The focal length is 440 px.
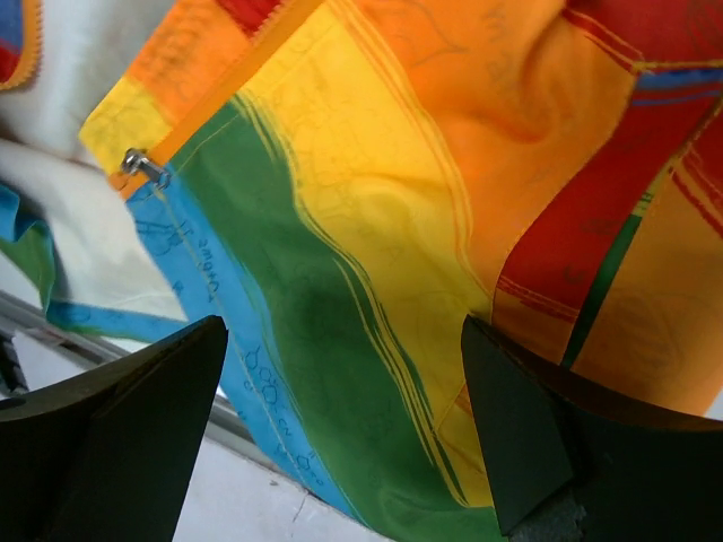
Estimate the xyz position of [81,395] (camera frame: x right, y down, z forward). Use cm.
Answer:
(-5.1, 2.1, 7.9)

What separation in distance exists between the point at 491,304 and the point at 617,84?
0.072 meters

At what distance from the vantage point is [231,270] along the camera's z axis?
19.9cm

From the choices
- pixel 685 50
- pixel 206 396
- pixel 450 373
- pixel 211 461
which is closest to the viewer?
pixel 685 50

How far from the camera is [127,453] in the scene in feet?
0.287

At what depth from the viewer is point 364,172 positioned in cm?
15.6

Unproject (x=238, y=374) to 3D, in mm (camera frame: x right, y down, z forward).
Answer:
(-59, 46, 212)

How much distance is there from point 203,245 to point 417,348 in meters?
0.109

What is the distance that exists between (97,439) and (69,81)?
197mm

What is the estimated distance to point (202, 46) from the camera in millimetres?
166

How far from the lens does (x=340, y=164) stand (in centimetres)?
16.0

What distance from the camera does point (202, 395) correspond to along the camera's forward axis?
128mm

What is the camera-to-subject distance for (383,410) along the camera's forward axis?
18.1cm

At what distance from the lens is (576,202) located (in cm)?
12.6

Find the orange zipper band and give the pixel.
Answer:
(226,85)

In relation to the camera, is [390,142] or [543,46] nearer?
[543,46]

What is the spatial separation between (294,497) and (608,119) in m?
0.280

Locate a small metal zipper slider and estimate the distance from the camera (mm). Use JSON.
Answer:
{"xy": [141, 165], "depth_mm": 203}
